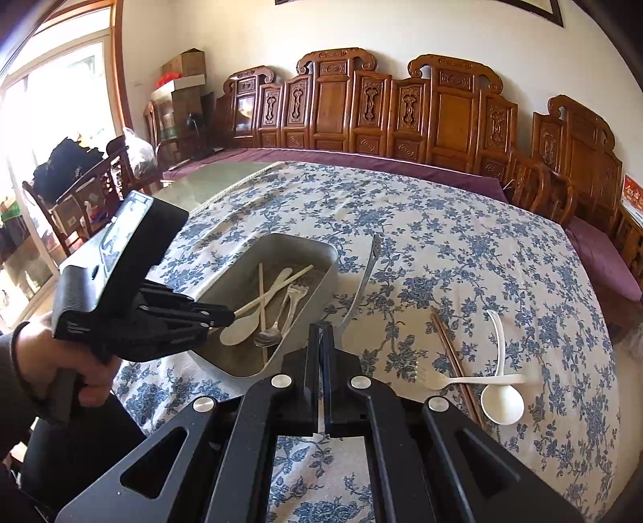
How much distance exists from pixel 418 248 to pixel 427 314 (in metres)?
0.142

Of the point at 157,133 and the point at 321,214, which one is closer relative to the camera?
the point at 321,214

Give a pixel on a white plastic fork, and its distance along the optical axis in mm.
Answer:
(450,380), 219 mm

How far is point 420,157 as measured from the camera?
1134mm

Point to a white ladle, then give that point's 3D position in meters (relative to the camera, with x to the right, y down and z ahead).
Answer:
[502, 398], at (0.201, 0.140, 0.190)

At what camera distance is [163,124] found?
144.1cm

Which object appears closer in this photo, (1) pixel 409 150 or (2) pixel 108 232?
(2) pixel 108 232

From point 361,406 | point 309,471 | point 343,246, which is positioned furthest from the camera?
point 343,246

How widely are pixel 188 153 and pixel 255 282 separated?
174.7 cm

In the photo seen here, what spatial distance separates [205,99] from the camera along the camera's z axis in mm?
1578

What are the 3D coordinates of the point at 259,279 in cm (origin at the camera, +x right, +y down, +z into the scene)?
(-8.4, 1.0, 33.9)

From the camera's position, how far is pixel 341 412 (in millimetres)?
68

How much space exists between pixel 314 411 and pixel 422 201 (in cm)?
56.7

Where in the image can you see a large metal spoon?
[365, 279]

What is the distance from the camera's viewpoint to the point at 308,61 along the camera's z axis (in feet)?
3.685

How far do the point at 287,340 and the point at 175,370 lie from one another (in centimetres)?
15.5

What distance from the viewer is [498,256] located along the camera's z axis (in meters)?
0.373

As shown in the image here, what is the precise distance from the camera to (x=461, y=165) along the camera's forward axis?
1.039 m

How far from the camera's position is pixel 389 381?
0.763 ft

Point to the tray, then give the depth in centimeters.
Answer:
[322, 250], 33.7 centimeters

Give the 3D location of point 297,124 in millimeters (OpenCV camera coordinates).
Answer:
(-141, -933, 1377)
